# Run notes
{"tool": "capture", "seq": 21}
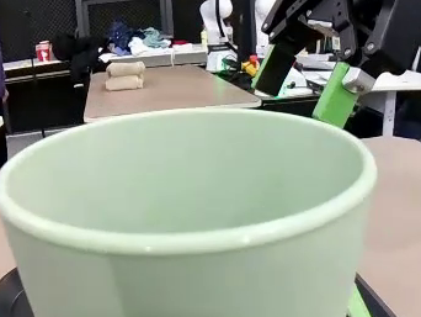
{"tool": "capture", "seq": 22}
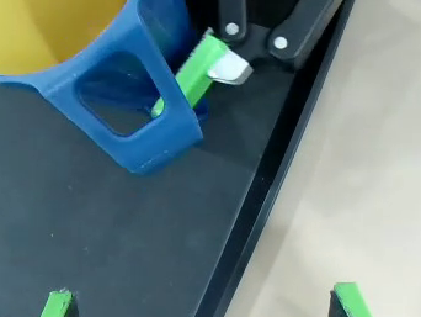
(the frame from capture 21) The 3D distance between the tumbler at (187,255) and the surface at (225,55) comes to 2357 millimetres.
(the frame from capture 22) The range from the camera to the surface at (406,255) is 211 millimetres.
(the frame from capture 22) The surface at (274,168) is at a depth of 213 millimetres.
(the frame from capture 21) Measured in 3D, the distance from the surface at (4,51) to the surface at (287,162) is 4709 millimetres.
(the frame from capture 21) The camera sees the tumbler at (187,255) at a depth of 61 millimetres.
